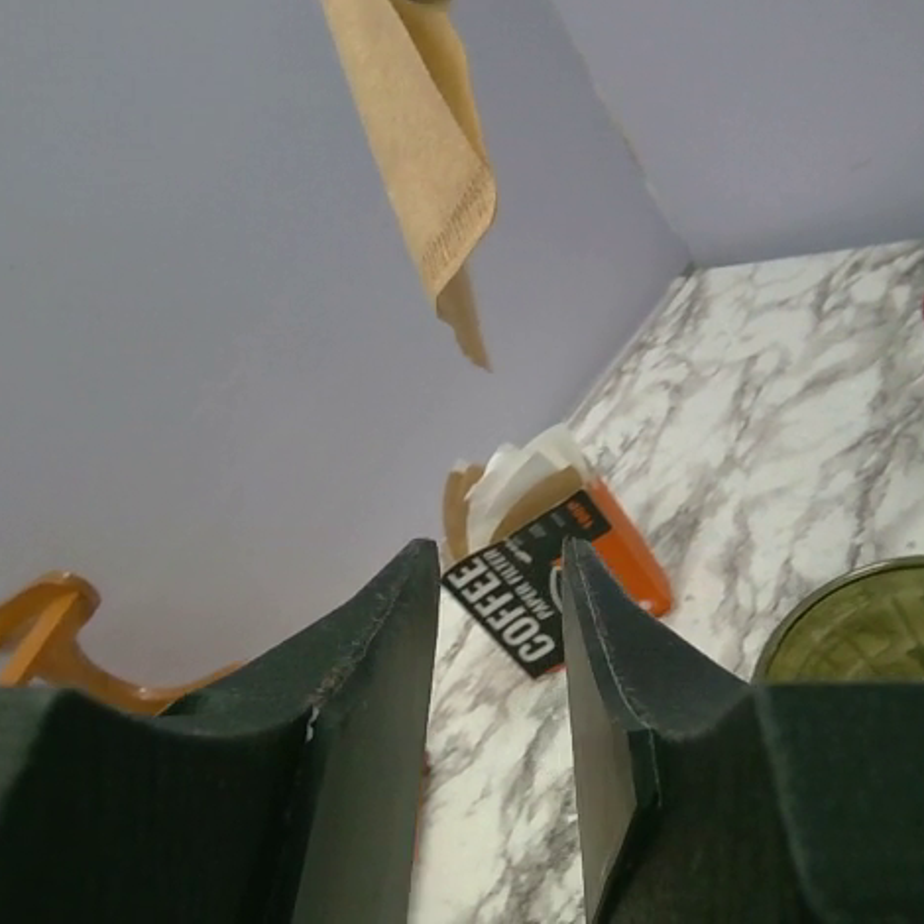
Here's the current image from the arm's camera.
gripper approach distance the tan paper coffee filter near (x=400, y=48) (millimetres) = 58
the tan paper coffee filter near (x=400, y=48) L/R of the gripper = left
